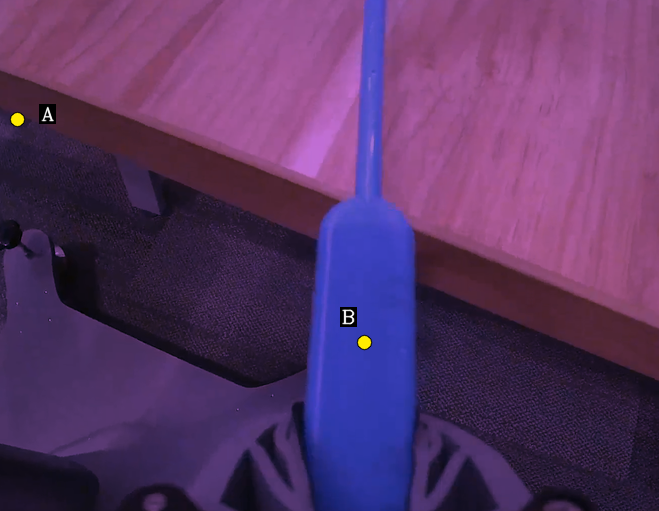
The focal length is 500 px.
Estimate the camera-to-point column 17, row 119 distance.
1239 mm
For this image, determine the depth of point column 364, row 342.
108 mm
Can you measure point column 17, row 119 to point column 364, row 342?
1450 mm
